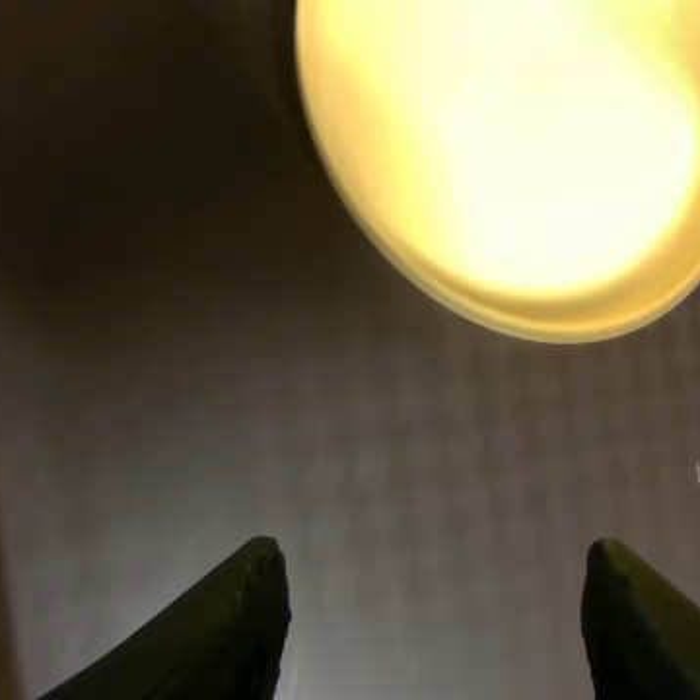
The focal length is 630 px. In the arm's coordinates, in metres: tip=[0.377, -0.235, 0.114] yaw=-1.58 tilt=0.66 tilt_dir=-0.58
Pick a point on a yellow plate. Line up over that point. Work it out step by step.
Yellow plate: pixel (531, 123)
Where the gripper would land: (281, 483)
Gap right in the image ≈ 0.088 m
Gap up in the image ≈ 0.132 m
Image right, in the arm's axes = (cos(yaw), sin(yaw)) = (cos(-1.58), sin(-1.58)) = (-0.009, -1.000)
Image up, in the arm's axes = (-sin(yaw), cos(yaw)) = (1.000, -0.009)
Move = gap right × image right + gap up × image up = 0.088 × (-0.009, -1.000) + 0.132 × (1.000, -0.009) = (0.131, -0.089) m
Goal = tip + move = (0.377, -0.235) + (0.131, -0.089) = (0.508, -0.324) m
Distance to move = √(0.131² + (-0.089)²) = 0.158 m
Already lined up (within 0.02 m)? 0.158 ≥ 0.02, so no
